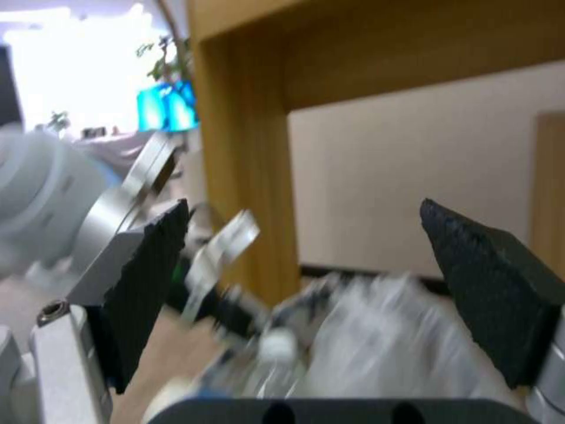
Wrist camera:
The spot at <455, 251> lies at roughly 10.3 centimeters from the camera.
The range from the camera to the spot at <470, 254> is 9.6 centimeters.
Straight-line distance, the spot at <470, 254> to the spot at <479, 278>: 0.7 centimeters.
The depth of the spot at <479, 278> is 9.2 centimeters.
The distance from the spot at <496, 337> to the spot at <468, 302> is 1.3 centimeters.
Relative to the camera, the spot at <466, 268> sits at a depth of 9.8 centimeters.
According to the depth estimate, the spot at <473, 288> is 9.5 centimeters from the camera.
